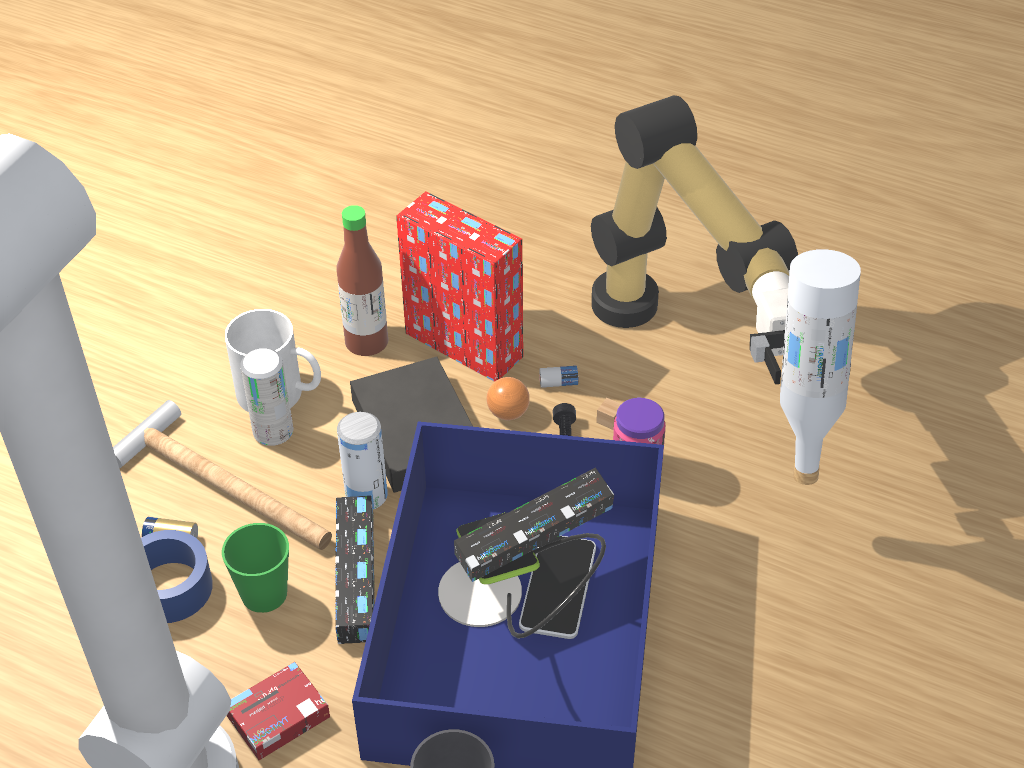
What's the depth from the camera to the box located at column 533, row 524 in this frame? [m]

1.91 m.

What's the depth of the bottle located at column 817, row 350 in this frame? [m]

1.82 m.

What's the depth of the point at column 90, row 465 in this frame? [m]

1.39 m.

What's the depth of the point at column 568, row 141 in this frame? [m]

2.58 m.

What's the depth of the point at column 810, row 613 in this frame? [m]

1.96 m.

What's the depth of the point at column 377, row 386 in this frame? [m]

2.16 m.

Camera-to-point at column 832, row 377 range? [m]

1.85 m.

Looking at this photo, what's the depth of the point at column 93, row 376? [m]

2.24 m.

